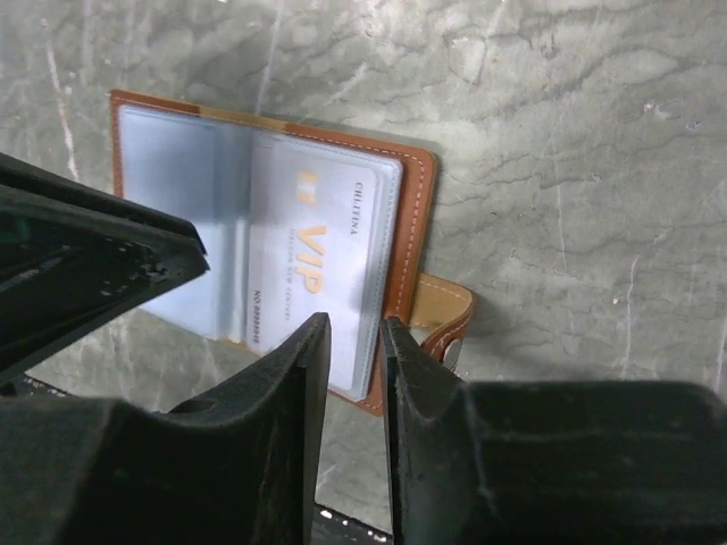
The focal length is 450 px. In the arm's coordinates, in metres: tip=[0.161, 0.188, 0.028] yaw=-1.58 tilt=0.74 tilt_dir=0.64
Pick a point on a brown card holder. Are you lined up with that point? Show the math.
Brown card holder: at (427, 301)
Spot straight below the gripper: (377, 309)
Offset right in the image: about 0.016 m
Offset up in the image: about 0.004 m
Image right, in the arm's axes = (cos(yaw), sin(yaw)) = (cos(-1.58), sin(-1.58)) = (-0.009, -1.000)
Image up, in the arm's axes = (-sin(yaw), cos(yaw)) = (1.000, -0.009)
Move = offset right * image right + offset up * image up = 0.016 * (-0.009, -1.000) + 0.004 * (1.000, -0.009) = (0.004, -0.016) m
Goal = tip + move = (0.161, 0.188) + (0.004, -0.016) = (0.165, 0.172) m
Length of the move = sqrt(0.004^2 + (-0.016)^2) = 0.016 m
Lined up (within 0.02 m)? 0.016 < 0.02, so yes
